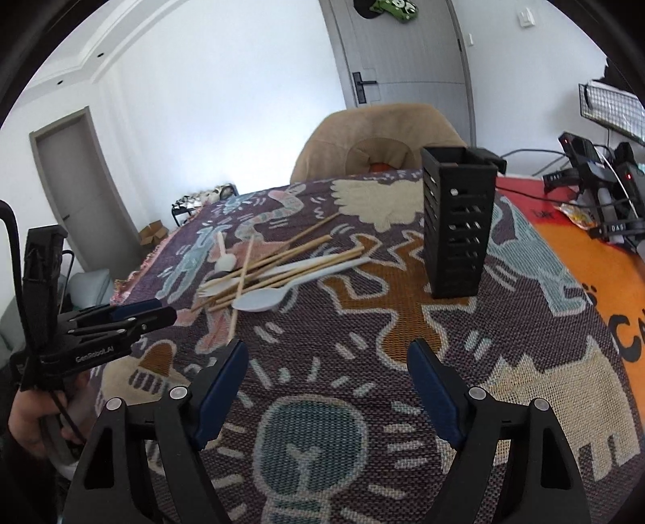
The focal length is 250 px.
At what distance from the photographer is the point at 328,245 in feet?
1.057

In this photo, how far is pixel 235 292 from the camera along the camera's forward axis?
0.917 feet

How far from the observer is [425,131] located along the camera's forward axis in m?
0.553

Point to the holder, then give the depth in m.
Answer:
(458,222), 0.164 m

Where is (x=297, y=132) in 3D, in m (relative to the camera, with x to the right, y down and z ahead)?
(-0.208, -1.032, 1.545)

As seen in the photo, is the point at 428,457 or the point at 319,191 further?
the point at 319,191

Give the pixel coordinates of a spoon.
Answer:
(262,300)

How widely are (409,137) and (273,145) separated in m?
1.347

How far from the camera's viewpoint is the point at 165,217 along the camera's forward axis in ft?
7.195

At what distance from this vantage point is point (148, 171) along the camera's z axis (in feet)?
6.010

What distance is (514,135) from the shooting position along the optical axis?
79.8cm

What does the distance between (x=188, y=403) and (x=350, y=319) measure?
0.168m

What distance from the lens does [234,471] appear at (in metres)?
0.127

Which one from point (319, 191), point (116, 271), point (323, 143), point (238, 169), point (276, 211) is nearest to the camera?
point (276, 211)

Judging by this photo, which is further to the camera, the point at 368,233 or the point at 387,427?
the point at 368,233

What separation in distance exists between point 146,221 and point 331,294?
9.712ft

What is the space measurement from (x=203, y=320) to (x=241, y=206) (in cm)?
35.6

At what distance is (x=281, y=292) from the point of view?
256 mm

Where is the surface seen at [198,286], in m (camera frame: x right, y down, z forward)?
(-0.177, 0.013, 0.313)

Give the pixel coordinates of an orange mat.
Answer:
[604,283]

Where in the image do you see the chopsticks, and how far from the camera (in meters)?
(281, 258), 0.314 meters
